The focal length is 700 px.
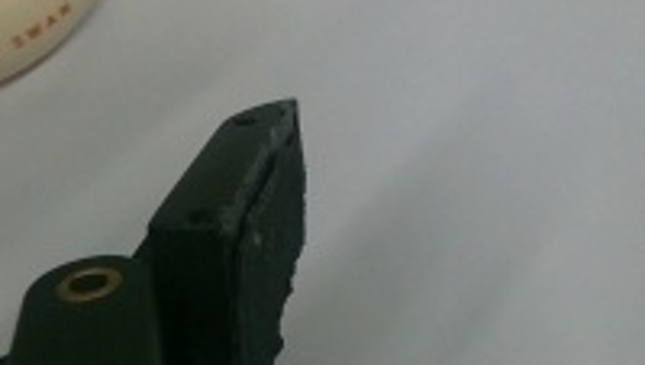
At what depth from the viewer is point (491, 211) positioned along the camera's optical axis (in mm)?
197

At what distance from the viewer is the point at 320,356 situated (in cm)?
17.9

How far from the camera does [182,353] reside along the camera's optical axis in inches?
3.04

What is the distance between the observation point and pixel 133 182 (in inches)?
7.68

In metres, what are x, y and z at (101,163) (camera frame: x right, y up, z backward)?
(-0.058, 0.006, -0.197)

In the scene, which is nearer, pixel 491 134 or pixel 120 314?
pixel 120 314

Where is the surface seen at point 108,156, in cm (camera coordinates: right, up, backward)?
(-5.7, 0.8, -19.8)

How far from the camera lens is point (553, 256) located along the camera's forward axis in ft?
0.633

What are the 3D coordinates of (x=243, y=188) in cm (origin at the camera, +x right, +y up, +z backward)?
(-0.8, -0.1, -8.1)

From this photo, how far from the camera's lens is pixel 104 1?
0.715 ft

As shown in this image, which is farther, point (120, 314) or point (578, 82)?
point (578, 82)

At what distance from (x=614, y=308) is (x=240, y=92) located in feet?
0.401

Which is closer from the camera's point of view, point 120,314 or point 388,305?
point 120,314

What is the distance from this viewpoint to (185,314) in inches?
2.98

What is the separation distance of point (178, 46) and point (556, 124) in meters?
0.117

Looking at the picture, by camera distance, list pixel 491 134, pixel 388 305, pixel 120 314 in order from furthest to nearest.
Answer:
pixel 491 134, pixel 388 305, pixel 120 314

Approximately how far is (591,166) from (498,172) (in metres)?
0.030

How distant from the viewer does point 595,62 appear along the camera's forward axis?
221 millimetres

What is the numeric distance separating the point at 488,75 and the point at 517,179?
0.036m

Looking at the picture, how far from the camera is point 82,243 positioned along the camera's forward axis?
0.188 meters

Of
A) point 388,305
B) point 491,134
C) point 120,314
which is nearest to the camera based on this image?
point 120,314
